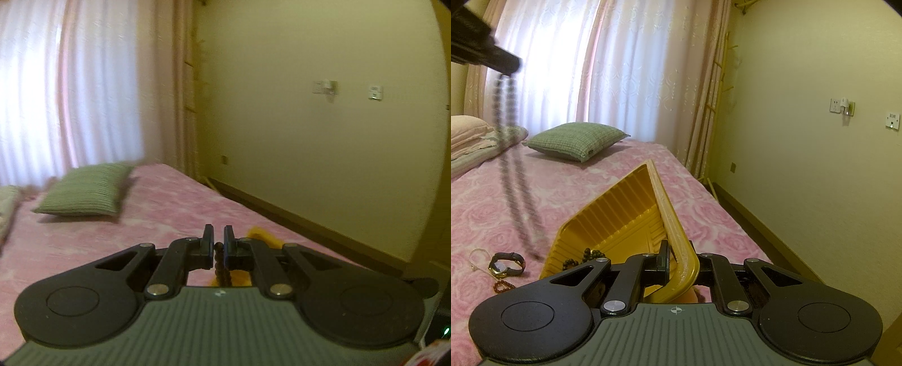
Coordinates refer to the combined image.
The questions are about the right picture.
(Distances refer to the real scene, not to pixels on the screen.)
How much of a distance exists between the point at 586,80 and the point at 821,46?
6.086 ft

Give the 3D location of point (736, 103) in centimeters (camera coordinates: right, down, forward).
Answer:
(59.3, -89.8, 189.8)

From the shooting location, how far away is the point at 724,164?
7.116ft

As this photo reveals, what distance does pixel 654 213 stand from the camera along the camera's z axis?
295mm

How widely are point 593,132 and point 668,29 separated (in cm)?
142.8

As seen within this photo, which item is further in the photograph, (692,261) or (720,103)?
(720,103)

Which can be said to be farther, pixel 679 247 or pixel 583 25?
pixel 583 25

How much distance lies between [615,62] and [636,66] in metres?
0.193

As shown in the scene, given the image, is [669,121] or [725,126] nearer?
[669,121]

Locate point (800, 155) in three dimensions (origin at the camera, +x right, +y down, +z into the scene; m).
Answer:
(0.807, -0.253, 1.190)

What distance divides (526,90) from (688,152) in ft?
5.746

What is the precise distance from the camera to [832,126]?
0.914 m

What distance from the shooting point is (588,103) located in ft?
5.343

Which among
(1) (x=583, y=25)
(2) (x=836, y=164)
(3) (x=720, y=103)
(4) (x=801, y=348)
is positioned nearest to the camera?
(4) (x=801, y=348)

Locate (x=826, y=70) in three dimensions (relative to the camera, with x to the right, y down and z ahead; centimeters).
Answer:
(91.5, -75.8, 87.2)

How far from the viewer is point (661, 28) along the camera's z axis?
59.50 inches

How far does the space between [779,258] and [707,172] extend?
121.7 centimetres

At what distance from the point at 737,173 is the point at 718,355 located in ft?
6.568

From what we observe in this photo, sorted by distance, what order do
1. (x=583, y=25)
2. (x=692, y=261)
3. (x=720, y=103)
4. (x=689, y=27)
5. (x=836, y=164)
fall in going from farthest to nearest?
(x=720, y=103)
(x=689, y=27)
(x=583, y=25)
(x=836, y=164)
(x=692, y=261)

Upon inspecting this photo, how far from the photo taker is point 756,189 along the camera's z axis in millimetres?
1658

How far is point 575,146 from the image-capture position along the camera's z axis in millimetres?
804

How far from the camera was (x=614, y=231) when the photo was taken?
34.1 cm

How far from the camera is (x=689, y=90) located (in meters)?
1.822
